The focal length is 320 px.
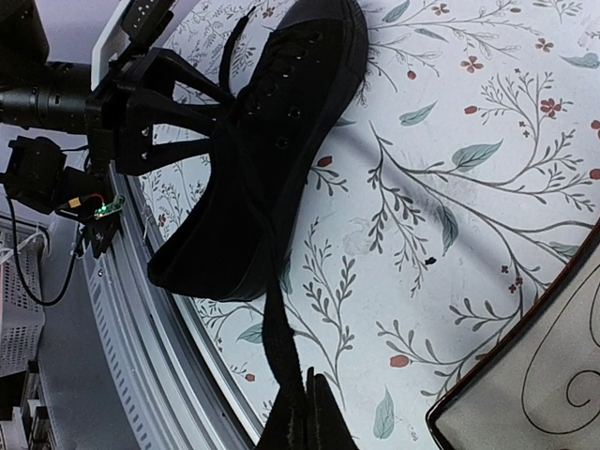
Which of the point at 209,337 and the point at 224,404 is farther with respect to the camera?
the point at 209,337

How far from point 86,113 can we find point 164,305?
0.587 ft

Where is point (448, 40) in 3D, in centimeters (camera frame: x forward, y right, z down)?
(17.9, 10.1, -12.5)

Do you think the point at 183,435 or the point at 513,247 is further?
the point at 183,435

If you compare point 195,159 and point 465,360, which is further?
point 195,159

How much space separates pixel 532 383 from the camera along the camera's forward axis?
0.340ft

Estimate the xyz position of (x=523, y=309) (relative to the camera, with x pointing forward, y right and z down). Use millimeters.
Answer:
(126, 108, 42)

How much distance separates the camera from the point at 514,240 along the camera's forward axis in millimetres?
136

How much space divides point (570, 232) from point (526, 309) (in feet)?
0.147

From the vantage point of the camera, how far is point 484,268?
0.142m

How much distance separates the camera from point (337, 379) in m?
0.168

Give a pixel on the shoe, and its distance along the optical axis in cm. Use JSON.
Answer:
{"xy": [262, 169], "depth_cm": 18.9}

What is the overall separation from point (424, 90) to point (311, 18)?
0.307 ft

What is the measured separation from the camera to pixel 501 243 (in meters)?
0.140

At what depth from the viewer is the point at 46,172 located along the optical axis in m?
0.307

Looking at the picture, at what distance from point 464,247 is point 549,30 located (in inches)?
6.34

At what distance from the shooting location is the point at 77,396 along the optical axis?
0.345 meters

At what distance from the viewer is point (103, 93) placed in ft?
0.543
